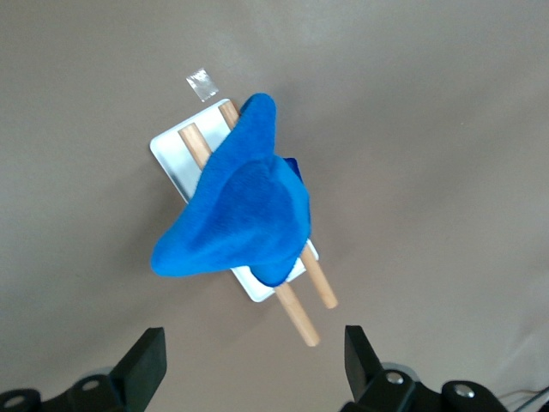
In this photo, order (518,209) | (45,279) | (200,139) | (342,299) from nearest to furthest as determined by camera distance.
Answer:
(200,139) < (45,279) < (342,299) < (518,209)

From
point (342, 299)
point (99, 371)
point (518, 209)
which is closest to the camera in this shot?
point (99, 371)

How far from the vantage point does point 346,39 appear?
16.22 inches

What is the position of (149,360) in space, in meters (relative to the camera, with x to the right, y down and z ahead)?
(-0.052, 0.061, 0.134)

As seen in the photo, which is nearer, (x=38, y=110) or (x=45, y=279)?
(x=38, y=110)

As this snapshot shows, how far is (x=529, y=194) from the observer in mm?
580

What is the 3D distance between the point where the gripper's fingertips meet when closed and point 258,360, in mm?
335

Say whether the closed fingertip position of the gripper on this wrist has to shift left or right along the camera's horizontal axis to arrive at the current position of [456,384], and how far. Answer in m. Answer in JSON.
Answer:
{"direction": "right", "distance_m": 0.065}

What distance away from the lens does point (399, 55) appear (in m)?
0.441

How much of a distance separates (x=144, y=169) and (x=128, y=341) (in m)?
0.207

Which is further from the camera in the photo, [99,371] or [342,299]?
[342,299]

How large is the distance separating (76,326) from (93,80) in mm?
269

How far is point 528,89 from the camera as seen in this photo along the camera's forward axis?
0.530 metres

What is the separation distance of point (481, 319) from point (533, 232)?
0.186 m

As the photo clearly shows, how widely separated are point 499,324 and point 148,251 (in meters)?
0.644

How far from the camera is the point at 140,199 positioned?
0.369 metres

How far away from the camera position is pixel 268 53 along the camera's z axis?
1.260 feet

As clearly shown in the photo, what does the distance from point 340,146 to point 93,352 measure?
1.290 ft

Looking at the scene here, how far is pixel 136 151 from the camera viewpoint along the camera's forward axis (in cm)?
35.8

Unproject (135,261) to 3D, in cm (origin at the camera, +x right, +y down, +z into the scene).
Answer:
(-16.3, 5.9, 38.0)

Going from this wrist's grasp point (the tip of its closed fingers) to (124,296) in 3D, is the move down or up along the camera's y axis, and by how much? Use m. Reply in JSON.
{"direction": "down", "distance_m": 0.039}

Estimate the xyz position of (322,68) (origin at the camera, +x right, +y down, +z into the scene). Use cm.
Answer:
(5.6, -17.5, 40.9)

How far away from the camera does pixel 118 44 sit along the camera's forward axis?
333mm

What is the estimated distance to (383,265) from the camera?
1.652 feet

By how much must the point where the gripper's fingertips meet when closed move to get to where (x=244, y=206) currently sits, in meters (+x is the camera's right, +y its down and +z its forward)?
(-0.013, -0.065, 0.080)

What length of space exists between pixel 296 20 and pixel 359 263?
33.2cm
